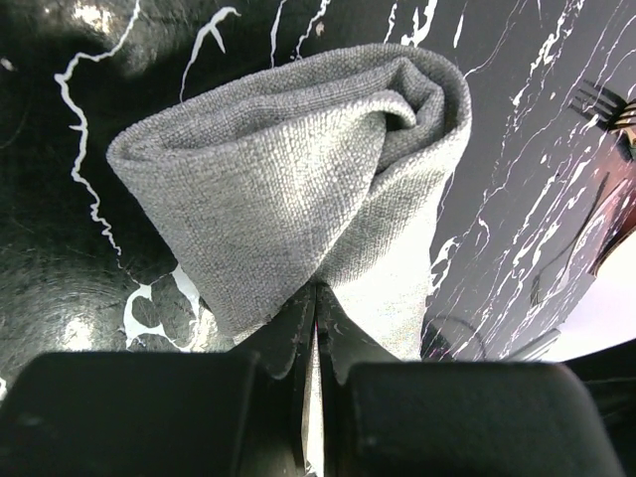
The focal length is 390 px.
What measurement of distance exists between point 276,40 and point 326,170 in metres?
0.036

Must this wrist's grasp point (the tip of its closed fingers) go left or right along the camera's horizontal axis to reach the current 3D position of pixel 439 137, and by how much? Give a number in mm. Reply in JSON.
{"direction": "right", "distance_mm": 40}

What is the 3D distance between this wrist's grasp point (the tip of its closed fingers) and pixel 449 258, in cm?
11.8

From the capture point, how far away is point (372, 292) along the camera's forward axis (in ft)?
0.523

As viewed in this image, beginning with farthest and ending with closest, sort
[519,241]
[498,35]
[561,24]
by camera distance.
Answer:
1. [519,241]
2. [561,24]
3. [498,35]

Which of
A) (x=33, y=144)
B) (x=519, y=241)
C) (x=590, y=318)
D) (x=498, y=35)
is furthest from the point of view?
(x=590, y=318)

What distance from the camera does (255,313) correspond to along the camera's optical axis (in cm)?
13.1

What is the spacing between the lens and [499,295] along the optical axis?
34.3 centimetres

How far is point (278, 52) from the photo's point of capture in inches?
3.92

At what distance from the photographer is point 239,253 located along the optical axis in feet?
0.382

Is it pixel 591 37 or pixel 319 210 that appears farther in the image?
pixel 591 37

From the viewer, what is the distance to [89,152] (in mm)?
85

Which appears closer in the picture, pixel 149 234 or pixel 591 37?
pixel 149 234

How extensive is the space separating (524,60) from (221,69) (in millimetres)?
145

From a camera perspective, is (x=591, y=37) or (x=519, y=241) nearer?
(x=591, y=37)

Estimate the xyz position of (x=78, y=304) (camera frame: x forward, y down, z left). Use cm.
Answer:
(10.3, 1.7, 6.4)

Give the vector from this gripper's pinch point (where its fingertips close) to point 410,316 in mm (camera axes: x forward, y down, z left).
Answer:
(44, 18, -47)

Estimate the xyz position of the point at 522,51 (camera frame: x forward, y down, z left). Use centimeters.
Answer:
(16.6, -8.3, -8.8)

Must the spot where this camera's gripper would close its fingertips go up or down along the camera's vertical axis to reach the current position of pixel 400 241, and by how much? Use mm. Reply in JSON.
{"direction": "up", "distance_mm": 19}

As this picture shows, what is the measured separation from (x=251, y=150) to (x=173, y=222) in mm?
29

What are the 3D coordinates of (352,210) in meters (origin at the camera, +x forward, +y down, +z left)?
(0.119, -0.010, -0.010)

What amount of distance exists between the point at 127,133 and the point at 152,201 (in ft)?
0.056

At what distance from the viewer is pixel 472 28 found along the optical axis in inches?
5.50

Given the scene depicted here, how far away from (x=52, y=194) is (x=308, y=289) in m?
0.078

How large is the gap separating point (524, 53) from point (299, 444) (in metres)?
0.182

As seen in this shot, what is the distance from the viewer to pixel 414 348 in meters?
0.216

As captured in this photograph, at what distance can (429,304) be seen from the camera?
9.96 inches
